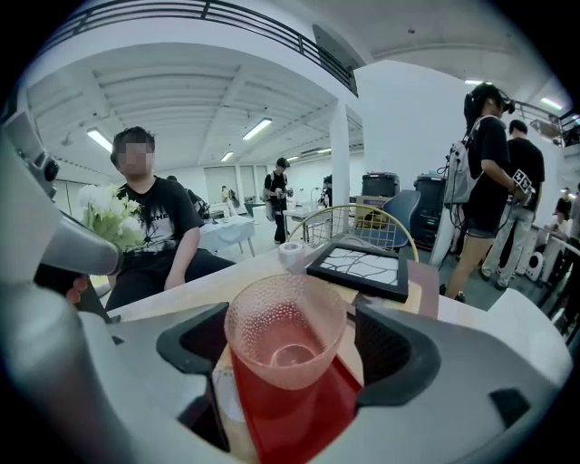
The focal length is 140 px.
- From the camera, how far is the spot at (365,131) in meters? Number only.
= 2.06
- What distance is the spot at (362,129) from the camera at in meters? Number only.
= 2.70
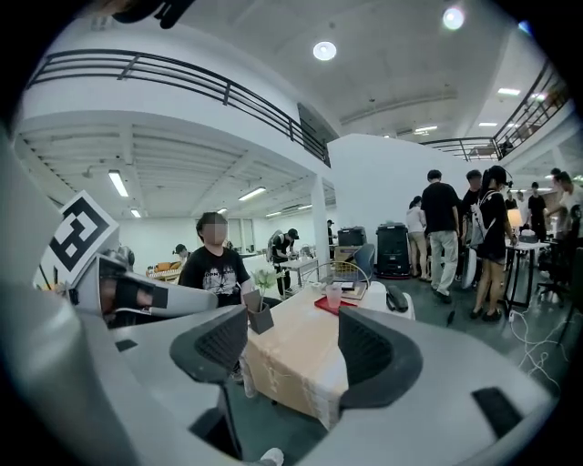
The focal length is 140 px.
- From the camera, how far is the spot at (411,172) in meters? Number only.
= 2.23
- What distance is the cup located at (332,296) from the camera at in meters? Number only.
= 0.61
